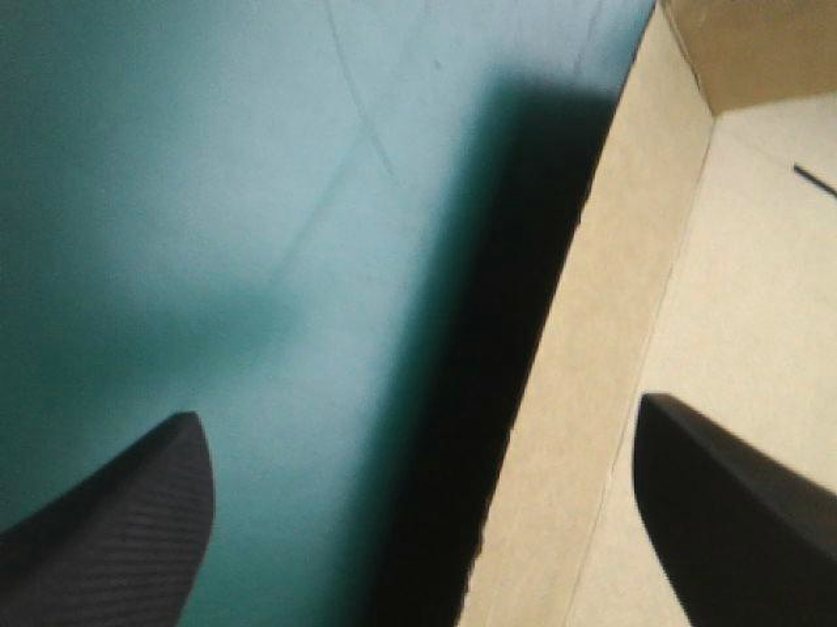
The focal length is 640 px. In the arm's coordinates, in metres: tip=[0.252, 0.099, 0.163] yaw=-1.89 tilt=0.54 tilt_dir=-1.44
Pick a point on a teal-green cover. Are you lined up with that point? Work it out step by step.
Teal-green cover: at (198, 196)
Spot straight below the gripper: (271, 349)
Gap right in the image ~ -0.018 m
Gap up in the image ~ 0.048 m
Image right, in the arm's axes = (cos(yaw), sin(yaw)) = (cos(-1.89), sin(-1.89)) = (-0.314, -0.949)
Image up, in the arm's axes = (-sin(yaw), cos(yaw)) = (0.949, -0.314)
Move = gap right * image right + gap up * image up = -0.018 * (-0.314, -0.949) + 0.048 * (0.949, -0.314) = (0.051, 0.002) m
Goal = tip + move = (0.252, 0.099) + (0.051, 0.002) = (0.303, 0.101) m
Distance to move = sqrt(0.051**2 + 0.002**2) = 0.051 m
Lined up (within 0.02 m)? 0.051 >= 0.02, so no
